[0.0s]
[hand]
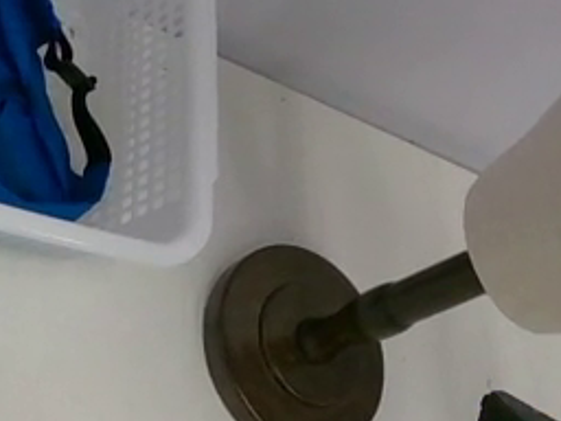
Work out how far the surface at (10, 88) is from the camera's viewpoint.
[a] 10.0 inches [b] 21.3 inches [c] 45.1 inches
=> [b]
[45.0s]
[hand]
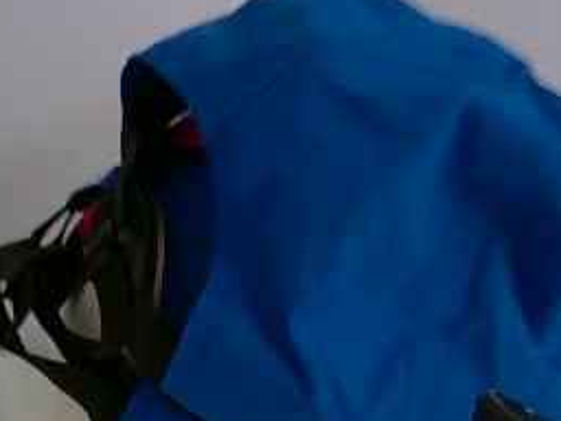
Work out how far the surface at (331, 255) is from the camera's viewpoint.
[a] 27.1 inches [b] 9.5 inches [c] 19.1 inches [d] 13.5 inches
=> [b]
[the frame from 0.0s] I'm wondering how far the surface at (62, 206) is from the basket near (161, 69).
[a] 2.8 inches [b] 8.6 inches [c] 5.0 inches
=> [c]
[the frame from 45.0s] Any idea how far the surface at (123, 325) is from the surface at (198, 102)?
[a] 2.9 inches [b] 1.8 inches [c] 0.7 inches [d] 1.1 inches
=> [a]
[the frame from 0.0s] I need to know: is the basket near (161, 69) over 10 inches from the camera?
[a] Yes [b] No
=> [a]
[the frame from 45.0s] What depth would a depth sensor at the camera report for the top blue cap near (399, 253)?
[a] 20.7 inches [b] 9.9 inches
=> [b]
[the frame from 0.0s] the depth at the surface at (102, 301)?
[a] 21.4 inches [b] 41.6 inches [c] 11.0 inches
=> [a]
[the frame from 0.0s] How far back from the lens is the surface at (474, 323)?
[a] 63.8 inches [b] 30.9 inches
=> [b]
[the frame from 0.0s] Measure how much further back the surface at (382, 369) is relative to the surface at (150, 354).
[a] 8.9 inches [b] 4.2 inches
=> [b]
